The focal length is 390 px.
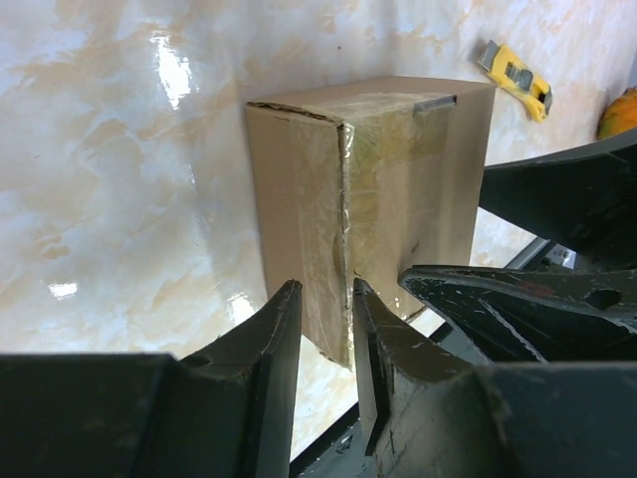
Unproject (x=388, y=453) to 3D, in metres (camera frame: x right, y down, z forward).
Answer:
(0.011, 0.037, 0.067)

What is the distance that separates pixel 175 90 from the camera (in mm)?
145

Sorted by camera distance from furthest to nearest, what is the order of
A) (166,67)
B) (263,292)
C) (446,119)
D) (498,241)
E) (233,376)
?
(498,241) > (263,292) > (446,119) > (166,67) > (233,376)

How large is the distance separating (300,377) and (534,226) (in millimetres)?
170

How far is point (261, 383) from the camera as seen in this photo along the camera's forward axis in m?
0.067

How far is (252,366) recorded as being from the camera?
0.069 metres

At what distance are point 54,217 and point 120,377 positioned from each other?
12.5 cm

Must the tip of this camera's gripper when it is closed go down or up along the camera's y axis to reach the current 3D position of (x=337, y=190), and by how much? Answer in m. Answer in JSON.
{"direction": "up", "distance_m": 0.036}

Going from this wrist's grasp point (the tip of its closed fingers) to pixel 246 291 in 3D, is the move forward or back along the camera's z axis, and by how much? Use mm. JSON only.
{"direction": "forward", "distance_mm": 51}

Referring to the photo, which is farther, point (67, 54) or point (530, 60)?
point (530, 60)

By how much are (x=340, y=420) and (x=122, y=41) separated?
0.953ft

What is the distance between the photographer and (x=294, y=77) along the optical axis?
0.177 metres

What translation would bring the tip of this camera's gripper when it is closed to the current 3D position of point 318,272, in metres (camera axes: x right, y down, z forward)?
(-0.003, -0.005, 0.014)

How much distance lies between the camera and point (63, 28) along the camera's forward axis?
0.117m

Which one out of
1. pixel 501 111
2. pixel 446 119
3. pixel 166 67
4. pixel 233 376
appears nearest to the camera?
pixel 233 376

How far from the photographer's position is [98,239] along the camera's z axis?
5.64 inches

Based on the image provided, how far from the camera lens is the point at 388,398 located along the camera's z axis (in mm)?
63

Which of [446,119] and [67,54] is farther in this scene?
[446,119]

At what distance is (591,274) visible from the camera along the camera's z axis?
13.1 centimetres

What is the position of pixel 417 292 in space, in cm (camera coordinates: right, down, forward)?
(4.3, 2.4, 17.7)

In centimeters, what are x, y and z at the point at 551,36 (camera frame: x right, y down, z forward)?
(20.2, -17.9, 33.9)

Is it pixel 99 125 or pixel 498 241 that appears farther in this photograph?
pixel 498 241

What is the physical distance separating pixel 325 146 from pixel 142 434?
112mm

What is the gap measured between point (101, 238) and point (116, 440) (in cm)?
13.3

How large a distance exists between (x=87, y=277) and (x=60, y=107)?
6.1 centimetres

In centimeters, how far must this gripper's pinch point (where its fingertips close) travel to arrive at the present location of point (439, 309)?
5.8

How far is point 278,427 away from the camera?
8.6cm
